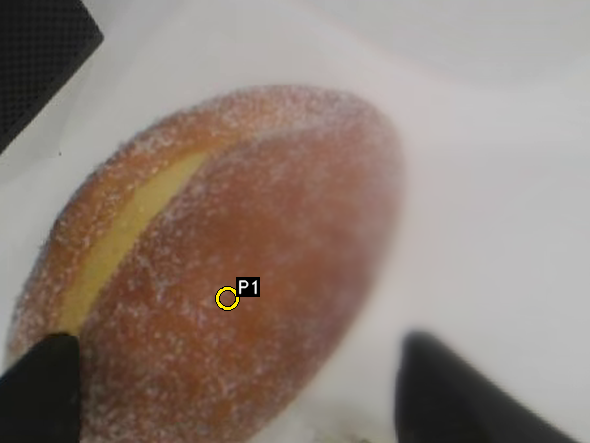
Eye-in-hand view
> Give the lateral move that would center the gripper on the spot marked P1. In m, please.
left 0.002
